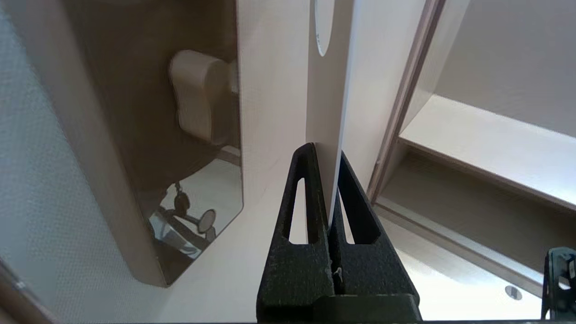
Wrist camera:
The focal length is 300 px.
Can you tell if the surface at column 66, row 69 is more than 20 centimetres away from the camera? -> No
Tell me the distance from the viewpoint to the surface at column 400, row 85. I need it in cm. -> The distance from the camera to the surface at column 400, row 85 is 91.7 centimetres.
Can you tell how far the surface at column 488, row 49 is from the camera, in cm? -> The depth of the surface at column 488, row 49 is 109.5 centimetres.
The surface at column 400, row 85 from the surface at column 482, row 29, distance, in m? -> The distance separating the surface at column 400, row 85 and the surface at column 482, row 29 is roughly 0.469 metres.
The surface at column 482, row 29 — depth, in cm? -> Looking through the camera, the surface at column 482, row 29 is about 107.9 centimetres away.
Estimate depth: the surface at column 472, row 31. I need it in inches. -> Relative to the camera, the surface at column 472, row 31 sits at a depth of 43.5 inches.
